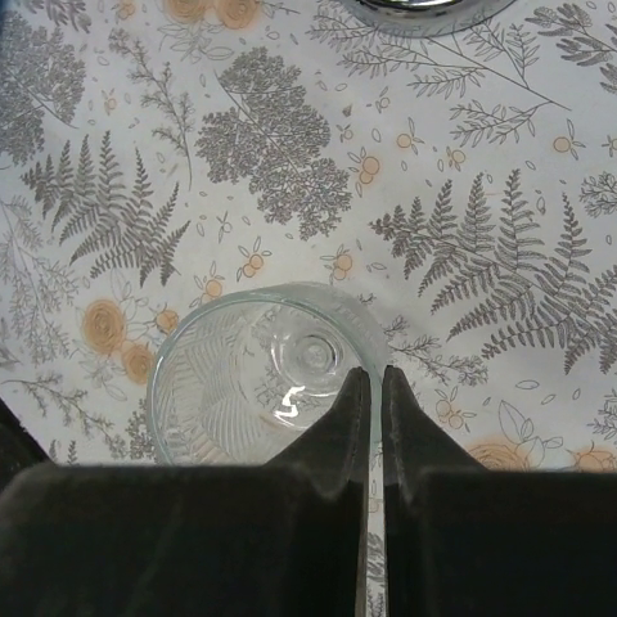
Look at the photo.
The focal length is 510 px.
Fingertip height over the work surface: 148 millimetres.
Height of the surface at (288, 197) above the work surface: 0 millimetres.
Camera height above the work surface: 289 millimetres.
